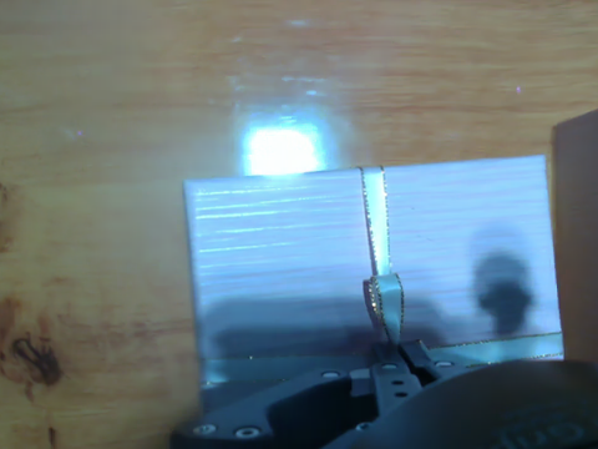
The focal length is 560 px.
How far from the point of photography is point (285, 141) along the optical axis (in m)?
0.34

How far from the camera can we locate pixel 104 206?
1.099ft

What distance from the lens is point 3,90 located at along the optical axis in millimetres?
332

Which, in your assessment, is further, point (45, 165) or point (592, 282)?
point (45, 165)

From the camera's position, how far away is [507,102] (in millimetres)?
351

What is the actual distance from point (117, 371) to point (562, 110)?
0.32m

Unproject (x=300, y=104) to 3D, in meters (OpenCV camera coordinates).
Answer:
(0.001, -0.073, 0.343)

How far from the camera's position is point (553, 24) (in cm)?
35.3

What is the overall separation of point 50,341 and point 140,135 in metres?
0.13

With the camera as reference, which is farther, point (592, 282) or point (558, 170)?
point (558, 170)

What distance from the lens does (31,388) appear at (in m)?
0.33

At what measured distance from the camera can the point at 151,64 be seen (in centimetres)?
33.7

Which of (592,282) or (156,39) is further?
(156,39)

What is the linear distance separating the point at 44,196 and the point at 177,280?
0.301 ft

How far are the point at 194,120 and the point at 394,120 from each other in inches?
4.78

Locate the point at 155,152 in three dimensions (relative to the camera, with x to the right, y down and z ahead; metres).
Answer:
(-0.086, -0.043, 0.337)

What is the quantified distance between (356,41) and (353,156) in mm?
70

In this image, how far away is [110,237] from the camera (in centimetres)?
33.5

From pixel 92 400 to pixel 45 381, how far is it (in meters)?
0.03

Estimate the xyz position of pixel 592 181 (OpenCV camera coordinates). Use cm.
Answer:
(16.2, -2.4, 31.2)

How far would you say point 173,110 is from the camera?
1.109ft
